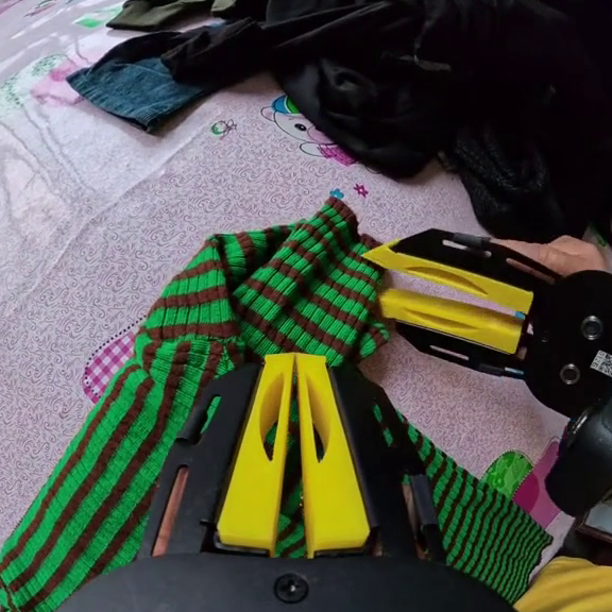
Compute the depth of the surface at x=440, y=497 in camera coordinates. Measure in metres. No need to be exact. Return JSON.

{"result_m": 0.21}

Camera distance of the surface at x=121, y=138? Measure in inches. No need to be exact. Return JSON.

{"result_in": 10}

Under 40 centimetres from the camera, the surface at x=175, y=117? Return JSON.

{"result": true}

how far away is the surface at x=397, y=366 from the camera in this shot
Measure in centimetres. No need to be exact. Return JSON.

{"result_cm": 25}

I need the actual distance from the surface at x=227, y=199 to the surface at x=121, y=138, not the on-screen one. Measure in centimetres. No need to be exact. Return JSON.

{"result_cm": 14}

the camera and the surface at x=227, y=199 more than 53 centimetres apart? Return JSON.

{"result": false}

